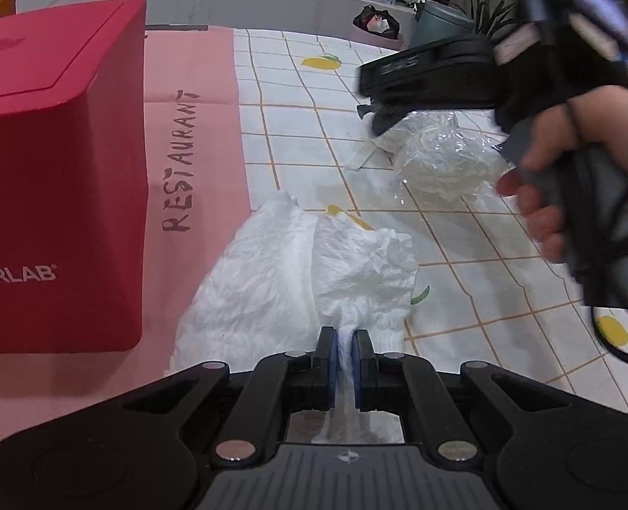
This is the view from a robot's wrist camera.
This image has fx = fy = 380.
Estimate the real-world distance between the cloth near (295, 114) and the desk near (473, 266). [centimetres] 18.8
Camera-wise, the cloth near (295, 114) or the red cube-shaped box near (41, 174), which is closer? red cube-shaped box
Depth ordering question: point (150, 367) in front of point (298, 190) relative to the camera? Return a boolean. True
